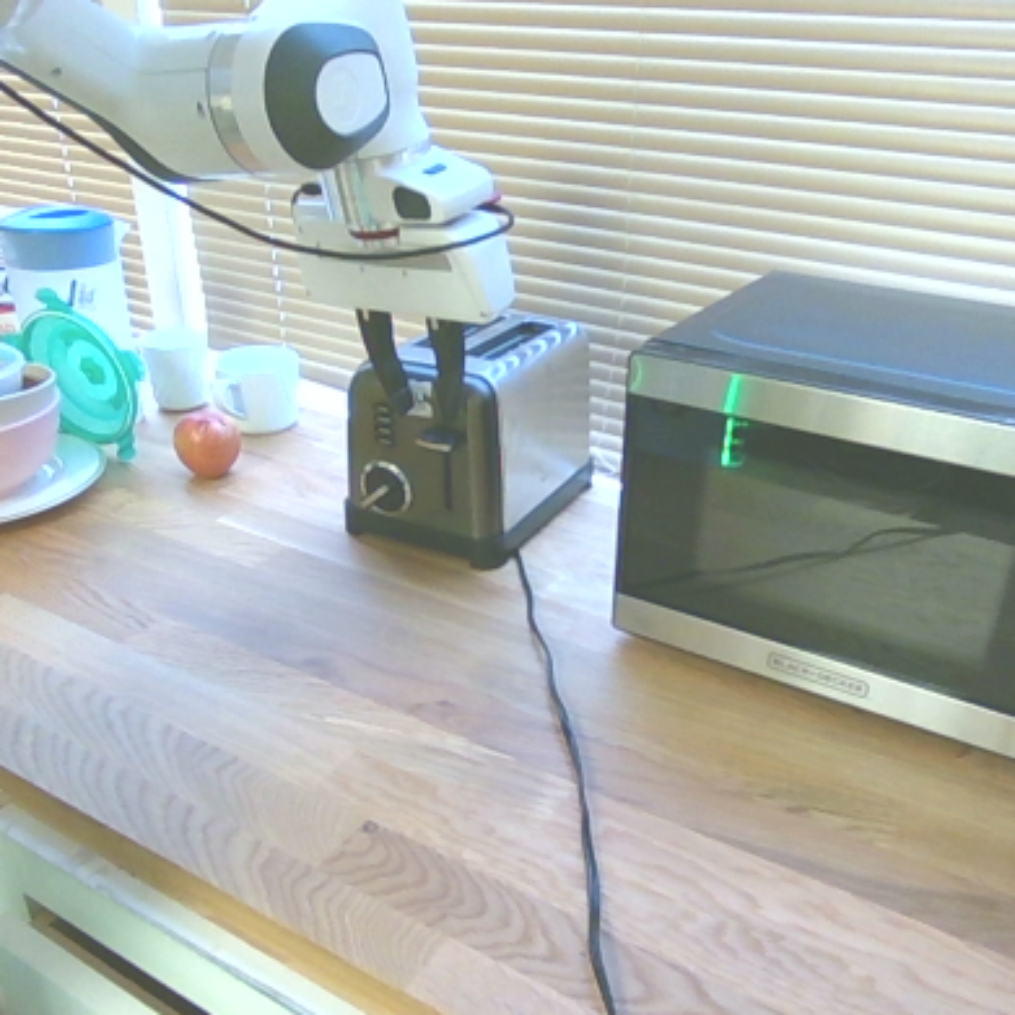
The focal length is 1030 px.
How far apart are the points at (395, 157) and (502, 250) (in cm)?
9.7
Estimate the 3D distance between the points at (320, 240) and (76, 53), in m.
0.240
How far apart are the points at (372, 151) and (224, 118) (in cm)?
12.0
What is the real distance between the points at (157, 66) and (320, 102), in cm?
11.5
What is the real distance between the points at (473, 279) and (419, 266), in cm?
5.4
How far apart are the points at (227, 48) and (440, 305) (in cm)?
22.7
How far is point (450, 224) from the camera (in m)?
0.724
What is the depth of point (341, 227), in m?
0.798
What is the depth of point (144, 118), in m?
0.665
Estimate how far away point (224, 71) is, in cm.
62.5
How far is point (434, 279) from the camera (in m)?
0.771
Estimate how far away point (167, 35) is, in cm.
65.7
